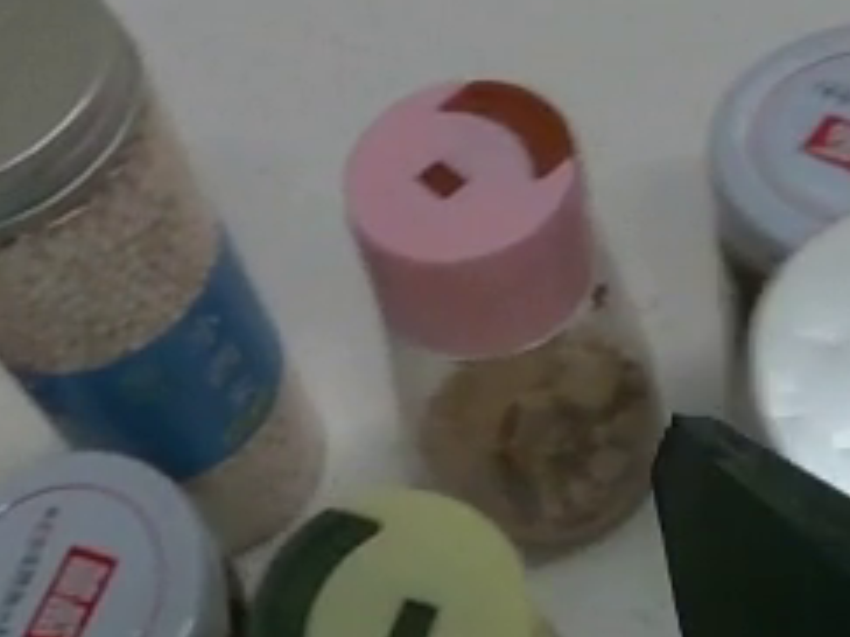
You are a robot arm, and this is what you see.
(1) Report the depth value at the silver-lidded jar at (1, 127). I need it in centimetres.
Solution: 24.7
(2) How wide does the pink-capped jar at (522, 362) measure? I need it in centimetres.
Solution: 4.7
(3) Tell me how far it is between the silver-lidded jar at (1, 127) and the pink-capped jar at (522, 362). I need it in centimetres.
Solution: 11.2
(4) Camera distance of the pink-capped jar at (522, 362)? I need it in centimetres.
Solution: 27.8
